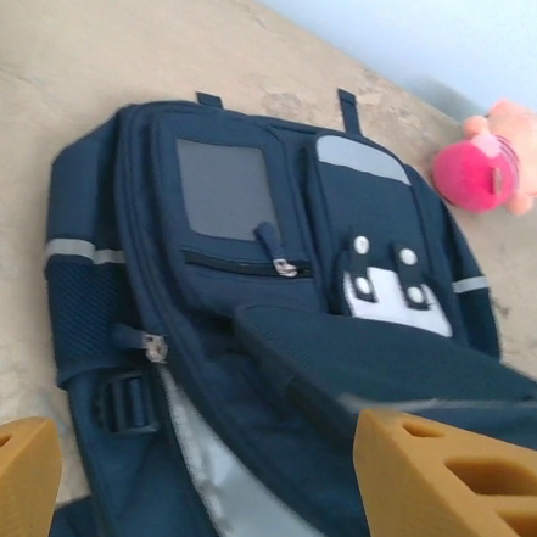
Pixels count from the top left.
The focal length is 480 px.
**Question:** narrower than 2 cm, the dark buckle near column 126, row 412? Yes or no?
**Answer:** No.

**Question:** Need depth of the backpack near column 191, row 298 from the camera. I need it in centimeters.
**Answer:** 27.2 cm.

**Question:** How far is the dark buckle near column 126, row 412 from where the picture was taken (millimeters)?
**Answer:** 257 mm.

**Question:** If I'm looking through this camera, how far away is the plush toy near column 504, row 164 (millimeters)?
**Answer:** 516 mm.

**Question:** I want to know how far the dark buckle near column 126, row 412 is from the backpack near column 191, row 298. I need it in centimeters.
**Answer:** 7.1 cm.

